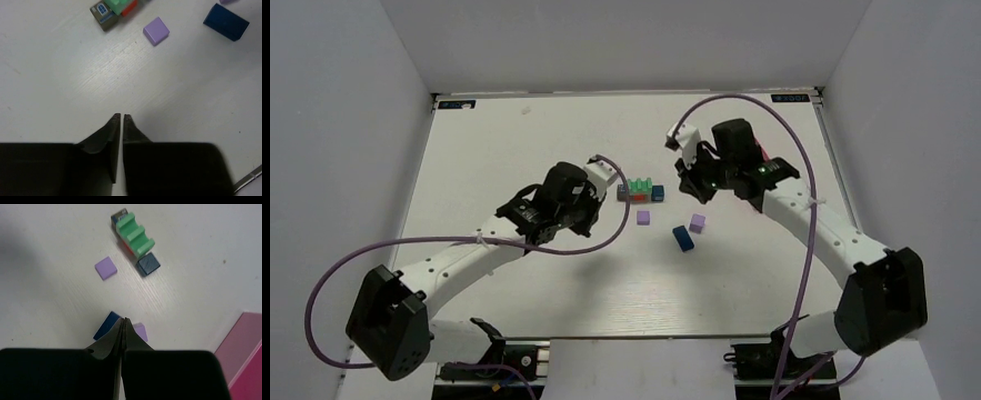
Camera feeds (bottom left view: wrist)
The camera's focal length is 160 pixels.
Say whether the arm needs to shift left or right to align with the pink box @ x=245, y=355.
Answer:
Right.
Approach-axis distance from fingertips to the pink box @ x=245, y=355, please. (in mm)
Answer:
14 mm.
